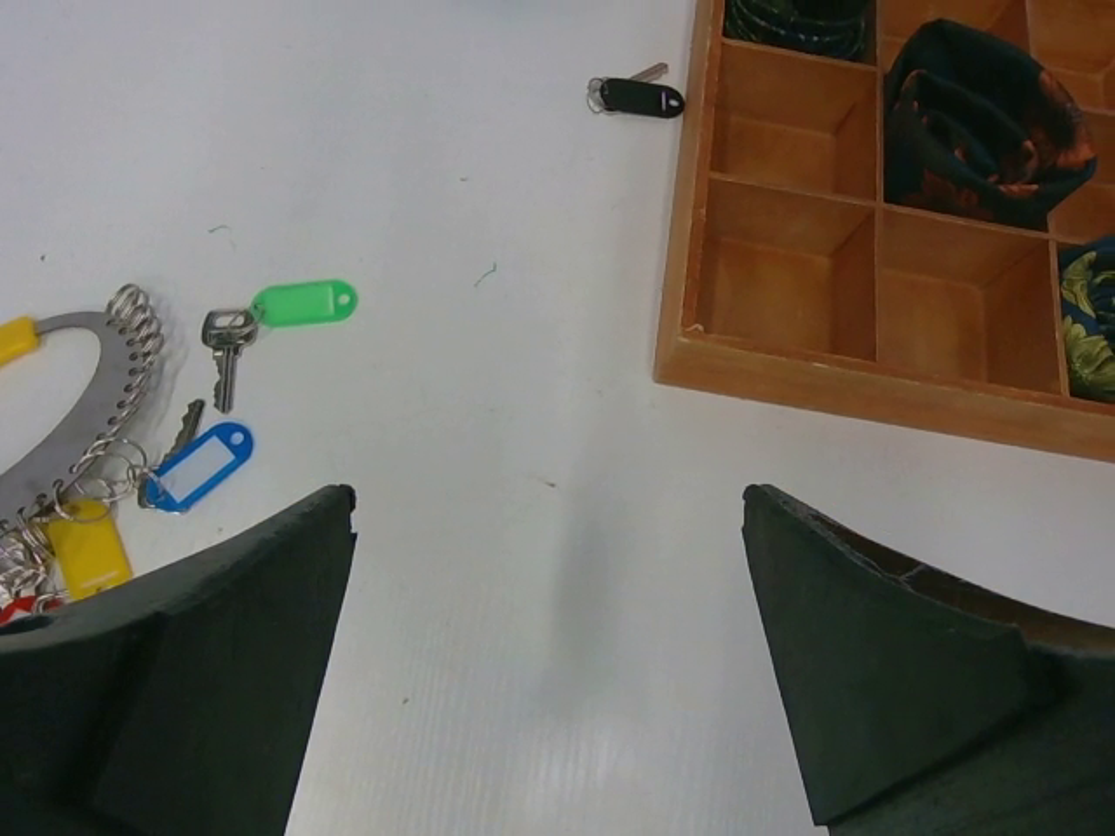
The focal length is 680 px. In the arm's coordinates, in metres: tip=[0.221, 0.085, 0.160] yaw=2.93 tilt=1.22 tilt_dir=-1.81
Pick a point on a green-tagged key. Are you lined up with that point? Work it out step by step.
Green-tagged key: at (307, 303)
Where the gripper would land if it went straight down: (526, 575)
Offset right in the image: about -0.107 m
Offset up in the image: about 0.124 m
Image right, in the arm's axes = (cos(yaw), sin(yaw)) = (cos(2.93), sin(2.93)) = (-0.978, 0.210)
Image up, in the arm's axes = (-sin(yaw), cos(yaw)) = (-0.210, -0.978)
Move = offset right * image right + offset up * image up = -0.107 * (-0.978, 0.210) + 0.124 * (-0.210, -0.978) = (0.079, -0.144) m
New position = tip + move = (0.221, 0.085) + (0.079, -0.144) = (0.300, -0.059) m
Distance to move = sqrt(0.079^2 + (-0.144)^2) = 0.164 m
Lined up (within 0.02 m)? 0.164 >= 0.02, so no
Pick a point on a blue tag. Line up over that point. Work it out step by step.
Blue tag: at (183, 479)
Where the gripper would land if it went straight down: (526, 575)
Offset right in the image: about -0.151 m
Offset up in the image: about 0.039 m
Image right, in the arm's axes = (cos(yaw), sin(yaw)) = (cos(2.93), sin(2.93)) = (-0.978, 0.210)
Image up, in the arm's axes = (-sin(yaw), cos(yaw)) = (-0.210, -0.978)
Move = offset right * image right + offset up * image up = -0.151 * (-0.978, 0.210) + 0.039 * (-0.210, -0.978) = (0.139, -0.070) m
New position = tip + move = (0.221, 0.085) + (0.139, -0.070) = (0.360, 0.015) m
Distance to move = sqrt(0.139^2 + (-0.070)^2) = 0.156 m
Lined up to begin with (within 0.02 m)? 0.156 >= 0.02, so no
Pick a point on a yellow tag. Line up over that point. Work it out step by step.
Yellow tag: at (87, 547)
Where the gripper would land if it went straight down: (526, 575)
Offset right in the image: about -0.184 m
Offset up in the image: about 0.009 m
Image right, in the arm's axes = (cos(yaw), sin(yaw)) = (cos(2.93), sin(2.93)) = (-0.978, 0.210)
Image up, in the arm's axes = (-sin(yaw), cos(yaw)) = (-0.210, -0.978)
Move = offset right * image right + offset up * image up = -0.184 * (-0.978, 0.210) + 0.009 * (-0.210, -0.978) = (0.178, -0.047) m
New position = tip + move = (0.221, 0.085) + (0.178, -0.047) = (0.399, 0.038) m
Distance to move = sqrt(0.178^2 + (-0.047)^2) = 0.184 m
Lined up to begin with (within 0.02 m)? 0.184 >= 0.02, so no
